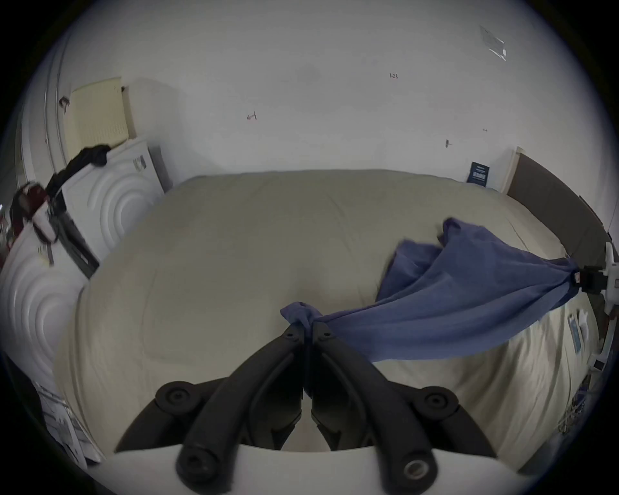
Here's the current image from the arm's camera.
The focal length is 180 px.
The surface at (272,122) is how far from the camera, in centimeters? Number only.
69.2
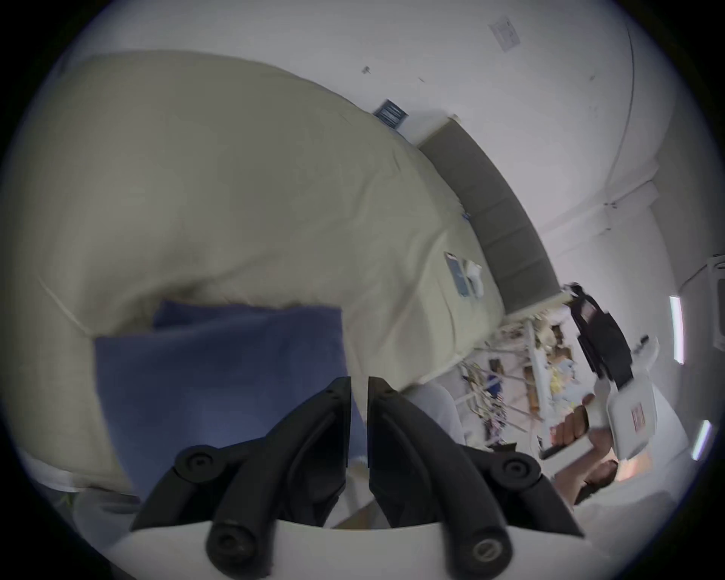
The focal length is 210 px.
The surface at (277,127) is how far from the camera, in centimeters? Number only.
32.0
